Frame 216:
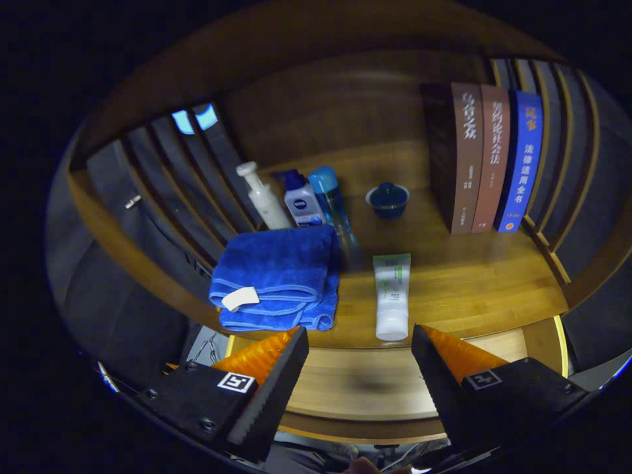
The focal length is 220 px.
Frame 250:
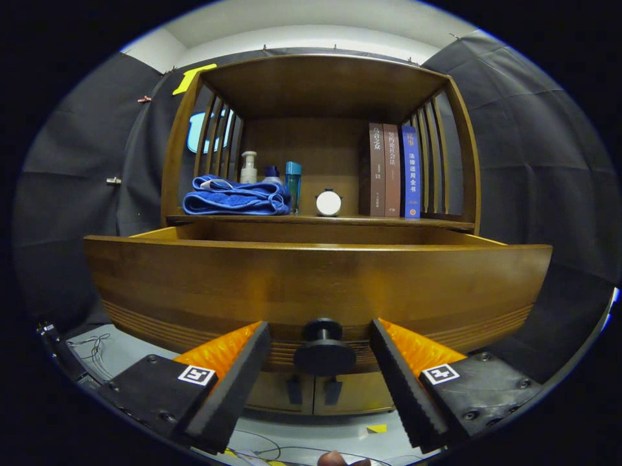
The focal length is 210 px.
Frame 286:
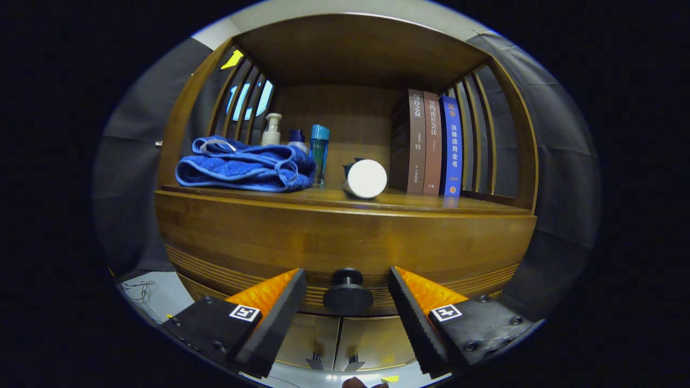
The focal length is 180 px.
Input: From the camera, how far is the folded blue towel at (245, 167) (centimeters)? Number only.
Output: 16.0
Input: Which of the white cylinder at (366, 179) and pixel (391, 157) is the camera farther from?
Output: pixel (391, 157)
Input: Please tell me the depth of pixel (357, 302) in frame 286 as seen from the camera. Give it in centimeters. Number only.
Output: 10.8
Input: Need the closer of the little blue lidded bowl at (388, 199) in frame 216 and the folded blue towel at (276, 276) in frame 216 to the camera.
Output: folded blue towel
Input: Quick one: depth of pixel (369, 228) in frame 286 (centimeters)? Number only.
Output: 13.4
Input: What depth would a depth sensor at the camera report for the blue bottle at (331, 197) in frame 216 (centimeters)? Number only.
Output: 31.6
